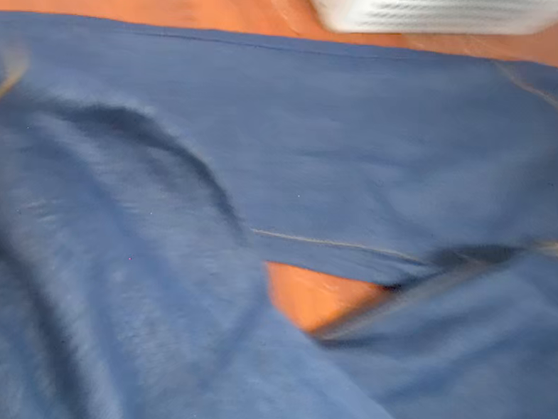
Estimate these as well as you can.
Operator: For this image, is the camera closer to the spot at pixel x=318, y=171 or not, when compared with the spot at pixel x=352, y=8?
Robot: yes
Operator: The spot at pixel x=541, y=237 or the spot at pixel x=366, y=365: which one is nearer the camera?
Robot: the spot at pixel x=366, y=365
Operator: distance from camera to the spot at pixel x=318, y=193?
Robot: around 41.5 cm
Operator: From where this photo was taken, how far away is the spot at pixel x=166, y=77?
Robot: around 38.5 cm
Operator: Tell me the distance from the camera to the spot at pixel x=512, y=327.
Robot: around 42.4 cm
